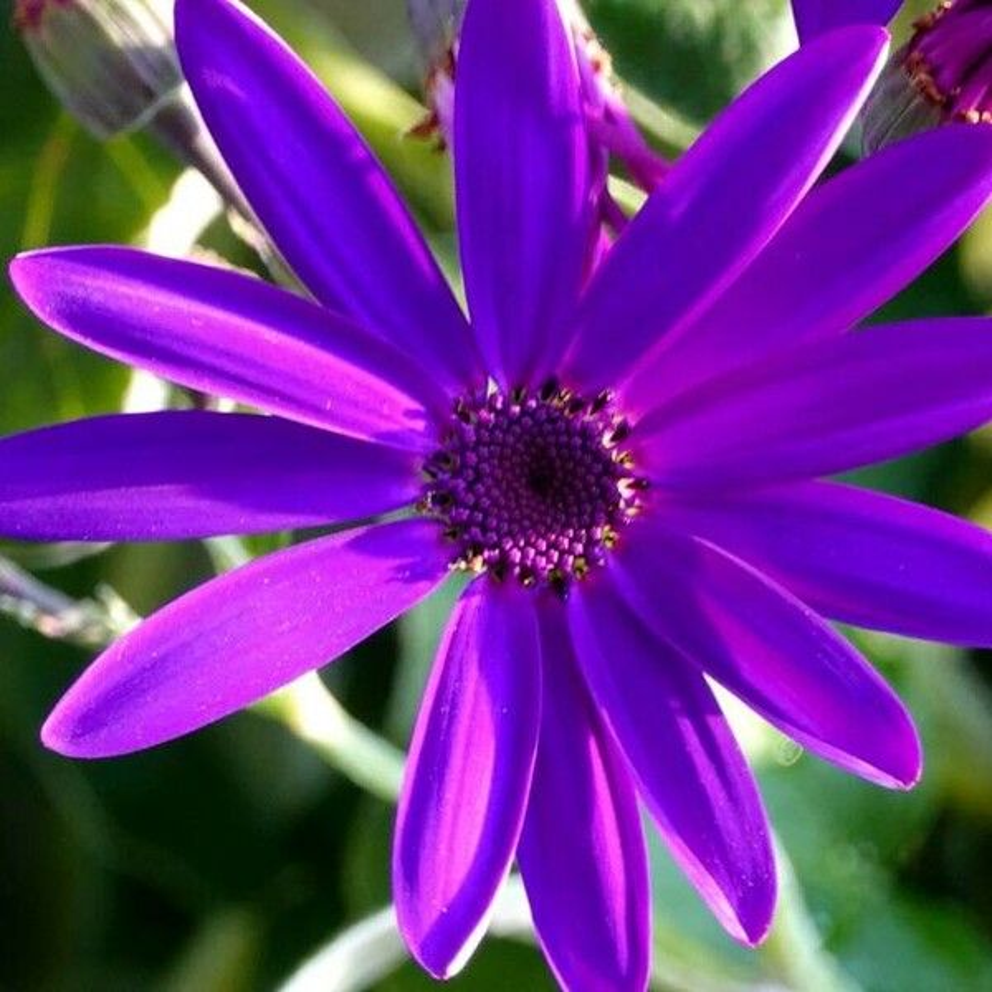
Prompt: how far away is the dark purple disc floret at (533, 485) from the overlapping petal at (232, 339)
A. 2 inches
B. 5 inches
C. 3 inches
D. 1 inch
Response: D

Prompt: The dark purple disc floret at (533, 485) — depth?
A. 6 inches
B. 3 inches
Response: A

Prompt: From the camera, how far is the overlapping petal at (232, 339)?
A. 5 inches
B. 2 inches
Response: A

